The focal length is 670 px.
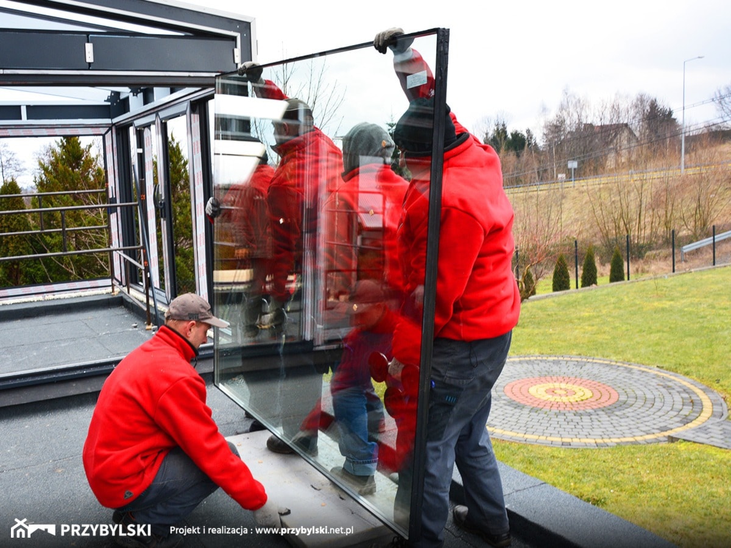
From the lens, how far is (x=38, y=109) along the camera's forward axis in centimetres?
835

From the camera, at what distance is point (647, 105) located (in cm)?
2205

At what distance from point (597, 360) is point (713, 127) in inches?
532

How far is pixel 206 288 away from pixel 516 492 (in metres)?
3.60

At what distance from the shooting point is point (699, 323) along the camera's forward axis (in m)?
12.5

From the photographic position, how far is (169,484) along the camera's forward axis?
266 cm

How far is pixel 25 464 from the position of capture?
3711 mm

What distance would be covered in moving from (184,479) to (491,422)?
4.88m

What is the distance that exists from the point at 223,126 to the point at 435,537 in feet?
8.69

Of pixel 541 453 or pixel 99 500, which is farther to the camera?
pixel 541 453

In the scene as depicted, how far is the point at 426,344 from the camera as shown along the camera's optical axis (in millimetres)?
2277

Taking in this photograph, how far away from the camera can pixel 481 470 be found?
272 cm

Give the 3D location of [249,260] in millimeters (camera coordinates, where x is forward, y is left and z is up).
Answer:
(3803, 657, 78)

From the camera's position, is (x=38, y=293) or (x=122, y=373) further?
(x=38, y=293)

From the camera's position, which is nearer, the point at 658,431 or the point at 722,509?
the point at 722,509

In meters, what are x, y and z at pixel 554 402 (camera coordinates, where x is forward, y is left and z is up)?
(7.59, -2.14, -1.45)

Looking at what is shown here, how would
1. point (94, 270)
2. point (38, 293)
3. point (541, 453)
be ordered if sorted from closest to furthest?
point (541, 453)
point (38, 293)
point (94, 270)

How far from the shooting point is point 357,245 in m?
2.72

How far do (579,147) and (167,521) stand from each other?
2007 centimetres

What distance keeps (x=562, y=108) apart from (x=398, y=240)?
20858mm

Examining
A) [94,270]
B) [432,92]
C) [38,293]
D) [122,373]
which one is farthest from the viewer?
[94,270]

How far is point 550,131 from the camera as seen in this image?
20984mm

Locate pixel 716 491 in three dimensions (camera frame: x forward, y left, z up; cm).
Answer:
(499, -260, -162)
